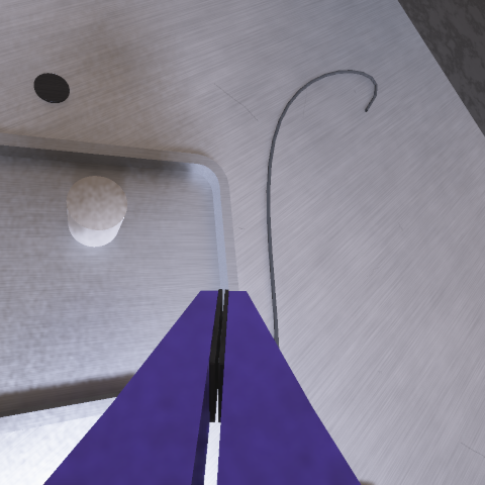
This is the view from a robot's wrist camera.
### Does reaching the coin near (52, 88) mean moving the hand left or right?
I'm going with left.

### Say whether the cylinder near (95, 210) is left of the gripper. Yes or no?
Yes.

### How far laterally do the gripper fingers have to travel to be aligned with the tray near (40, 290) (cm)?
From here, 11.2 centimetres left.

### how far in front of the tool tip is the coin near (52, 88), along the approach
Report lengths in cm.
Something like 15.2 centimetres.

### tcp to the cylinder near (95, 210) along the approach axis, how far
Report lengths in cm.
8.2 centimetres ahead.

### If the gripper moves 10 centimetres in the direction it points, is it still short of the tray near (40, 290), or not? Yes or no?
No.

